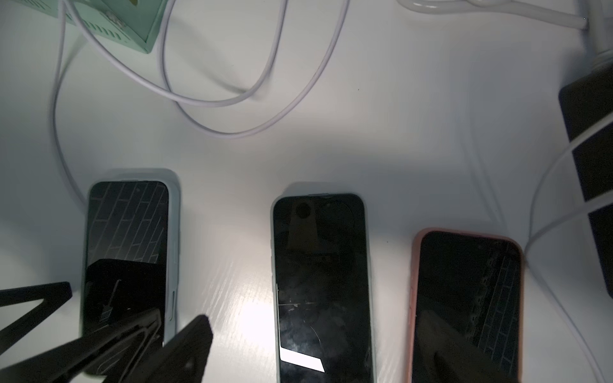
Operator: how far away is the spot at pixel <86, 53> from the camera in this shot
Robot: 8.1 inches
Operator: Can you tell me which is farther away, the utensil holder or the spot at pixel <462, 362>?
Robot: I can't spot any utensil holder.
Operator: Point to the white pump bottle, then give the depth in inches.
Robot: I can't spot any white pump bottle.
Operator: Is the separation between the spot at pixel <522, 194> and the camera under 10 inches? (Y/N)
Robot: Y
